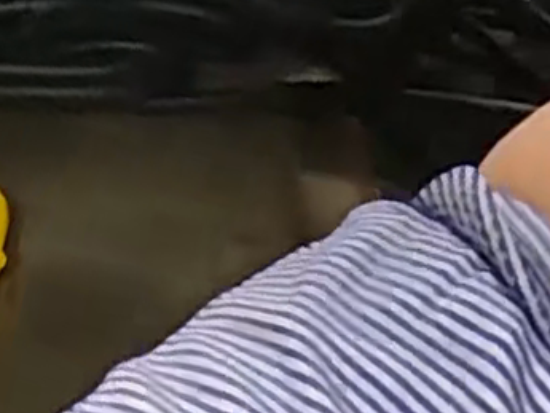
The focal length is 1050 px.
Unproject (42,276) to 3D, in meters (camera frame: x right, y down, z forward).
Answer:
(-0.067, 0.020, 0.299)

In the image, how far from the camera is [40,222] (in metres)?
0.310

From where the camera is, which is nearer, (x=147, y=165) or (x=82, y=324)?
(x=82, y=324)

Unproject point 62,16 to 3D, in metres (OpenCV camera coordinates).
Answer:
(-0.069, -0.062, 0.338)

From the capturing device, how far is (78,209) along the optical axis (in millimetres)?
314

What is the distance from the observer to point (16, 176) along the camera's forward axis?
32.1 cm

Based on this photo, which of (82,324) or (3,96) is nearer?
(82,324)

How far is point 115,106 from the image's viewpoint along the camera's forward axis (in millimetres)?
333

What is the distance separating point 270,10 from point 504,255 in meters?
0.205

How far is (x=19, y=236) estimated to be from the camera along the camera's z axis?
30.6 centimetres

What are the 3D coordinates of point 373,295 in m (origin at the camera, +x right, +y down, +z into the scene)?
(0.015, 0.014, 0.168)

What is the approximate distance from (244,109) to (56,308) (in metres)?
0.098

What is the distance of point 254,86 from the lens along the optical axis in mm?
350

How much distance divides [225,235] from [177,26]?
0.075m

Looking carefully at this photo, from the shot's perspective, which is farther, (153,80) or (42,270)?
(153,80)

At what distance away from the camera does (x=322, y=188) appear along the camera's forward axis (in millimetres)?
335

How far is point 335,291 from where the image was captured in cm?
17.1

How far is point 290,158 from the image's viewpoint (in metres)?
0.341

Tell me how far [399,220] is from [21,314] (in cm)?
15.4

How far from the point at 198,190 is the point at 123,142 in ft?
0.097

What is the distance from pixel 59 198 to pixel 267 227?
0.209ft
